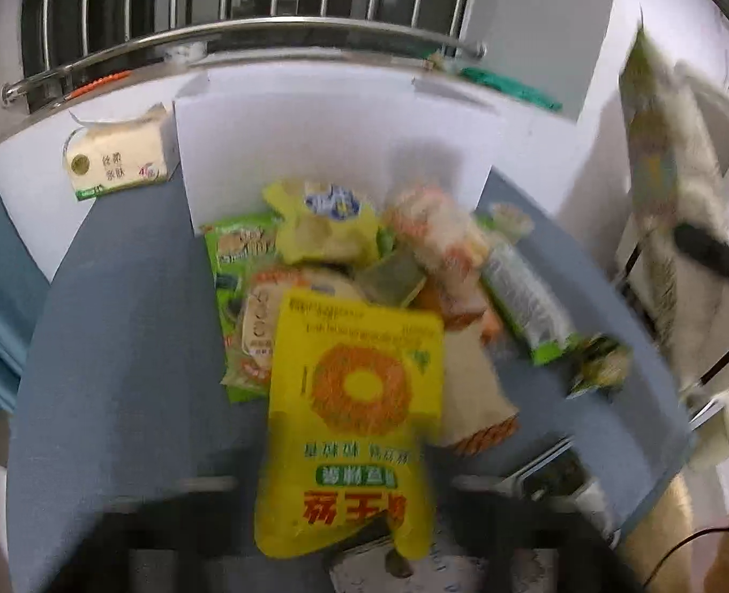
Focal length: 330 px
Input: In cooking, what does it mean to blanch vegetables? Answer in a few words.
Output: Boil briefly, then cool quickly
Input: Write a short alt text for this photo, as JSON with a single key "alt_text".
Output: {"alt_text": "A yellow packet held above a table, with a pile of assorted packets in front of a white box."}
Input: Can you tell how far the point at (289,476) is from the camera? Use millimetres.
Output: roughly 110 millimetres
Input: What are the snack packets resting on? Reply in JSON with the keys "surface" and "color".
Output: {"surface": "table", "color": "blue-grey"}
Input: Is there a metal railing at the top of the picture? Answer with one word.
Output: Yes
